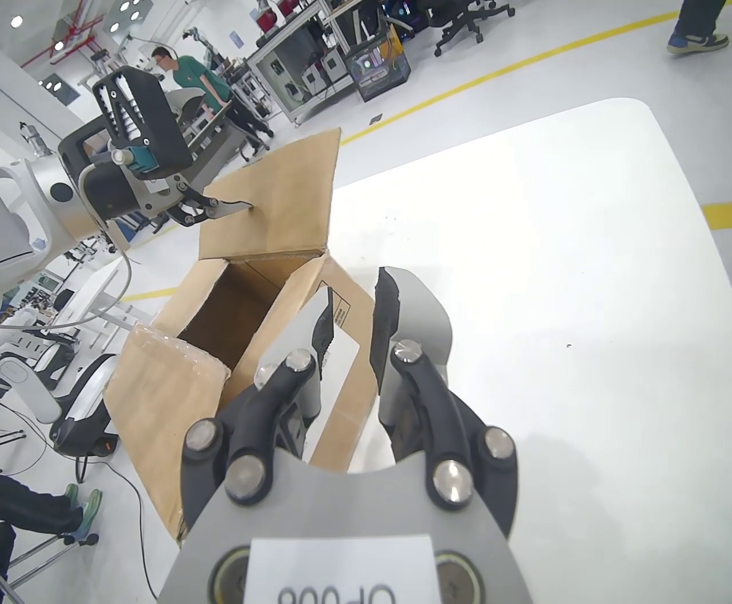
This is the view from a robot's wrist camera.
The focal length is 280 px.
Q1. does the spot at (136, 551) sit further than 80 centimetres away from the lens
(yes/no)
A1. Yes.

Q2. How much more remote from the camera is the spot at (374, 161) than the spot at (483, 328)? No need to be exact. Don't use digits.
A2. One hundred sixty-seven centimetres.

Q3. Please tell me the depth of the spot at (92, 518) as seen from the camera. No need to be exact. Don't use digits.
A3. One hundred forty-five centimetres.

